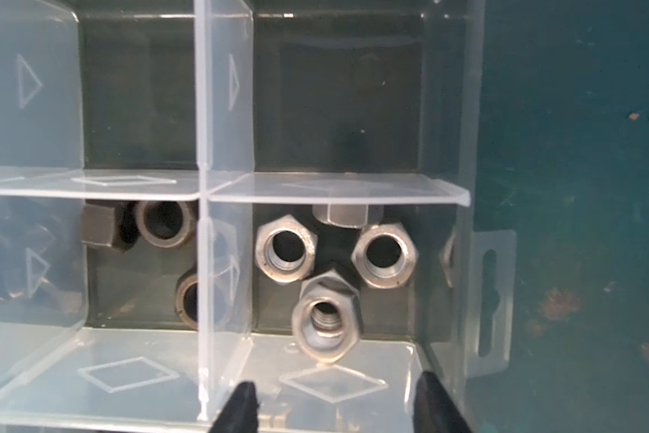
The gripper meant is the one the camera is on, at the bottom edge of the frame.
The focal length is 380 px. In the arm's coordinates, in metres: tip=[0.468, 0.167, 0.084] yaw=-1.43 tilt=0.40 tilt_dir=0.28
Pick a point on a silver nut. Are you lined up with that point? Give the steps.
Silver nut: at (325, 319)
Going straight down, the gripper lands at: (338, 337)
Gap right in the image ≈ -0.005 m
Gap up in the image ≈ 0.004 m
Image right, in the arm's axes = (cos(yaw), sin(yaw)) = (cos(-1.43), sin(-1.43)) = (0.140, -0.990)
Image up, in the arm's axes = (-sin(yaw), cos(yaw)) = (0.990, 0.140)
Move = gap right · image right + gap up · image up = -0.005 · (0.140, -0.990) + 0.004 · (0.990, 0.140) = (0.003, 0.006) m
Goal = tip + move = (0.468, 0.167) + (0.003, 0.006) = (0.471, 0.173) m
Length of the move = √(0.003² + 0.006²) = 0.007 m
Lined up (within 0.02 m)? 0.007 < 0.02, so yes
